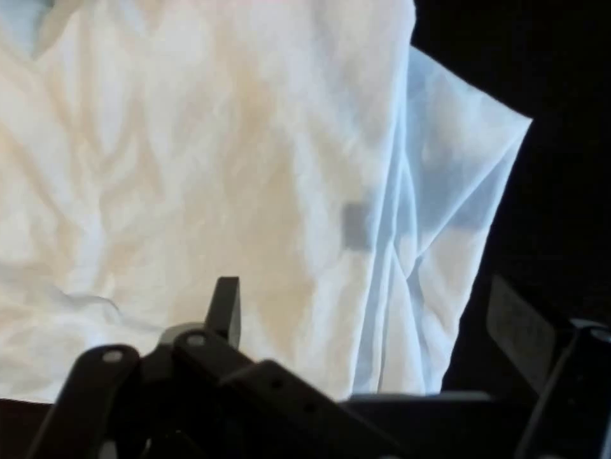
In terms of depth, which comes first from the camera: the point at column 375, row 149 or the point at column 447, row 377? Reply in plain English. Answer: From the camera's viewpoint, the closer of the point at column 375, row 149 and the point at column 447, row 377 is the point at column 375, row 149.
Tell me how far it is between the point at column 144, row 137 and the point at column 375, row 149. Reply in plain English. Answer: The segment joining the point at column 144, row 137 and the point at column 375, row 149 has a length of 117 millimeters.
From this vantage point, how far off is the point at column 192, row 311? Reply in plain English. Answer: Along the camera's viewing axis, the point at column 192, row 311 is 263 millimeters out.
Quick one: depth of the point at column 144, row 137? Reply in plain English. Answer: Seen from the camera, the point at column 144, row 137 lies at a depth of 236 millimeters.
